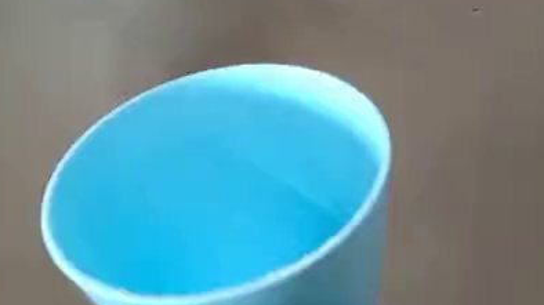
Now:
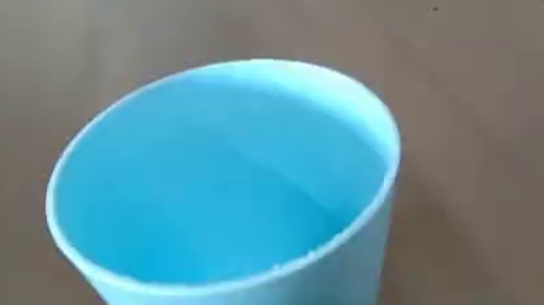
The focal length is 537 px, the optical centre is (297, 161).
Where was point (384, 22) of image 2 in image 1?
[418, 25]
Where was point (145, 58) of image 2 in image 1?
[171, 70]
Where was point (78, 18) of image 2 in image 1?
[99, 30]
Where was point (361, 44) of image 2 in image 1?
[396, 49]
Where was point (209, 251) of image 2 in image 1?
hidden
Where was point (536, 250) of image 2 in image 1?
out of view
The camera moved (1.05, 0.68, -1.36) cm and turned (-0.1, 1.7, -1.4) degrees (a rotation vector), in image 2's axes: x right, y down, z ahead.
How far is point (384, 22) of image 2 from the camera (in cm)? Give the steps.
Match in image 1: (418, 25)
Lens distortion: small
With the camera's turn undone = (418, 25) rotated by (0.1, -1.7, 1.4) degrees = (405, 28)
Disparity in x = 405 − 384 = 21 px
Pixels from centre = 405 − 297 = 108 px
Depth = (focal length × move right − pixels from centre × move ahead) / disparity = (537 × 1.05 − 108 × (-1.36)) / 21 = (563.85 − (-146.88)) / 21 = 710.73 / 21 = 33.8 cm
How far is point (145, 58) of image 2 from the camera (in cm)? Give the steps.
Match in image 1: (171, 70)
Lens distortion: small
With the camera's turn undone = (171, 70) rotated by (0.1, -1.7, 1.4) degrees = (156, 65)
Disparity in x = 156 − 145 = 11 px
Pixels from centre = 156 − 297 = -141 px
Depth = (focal length × move right − pixels from centre × move ahead) / disparity = (537 × 1.05 − (-141) × (-1.36)) / 11 = (563.85 − 191.76) / 11 = 372.09 / 11 = 33.8 cm
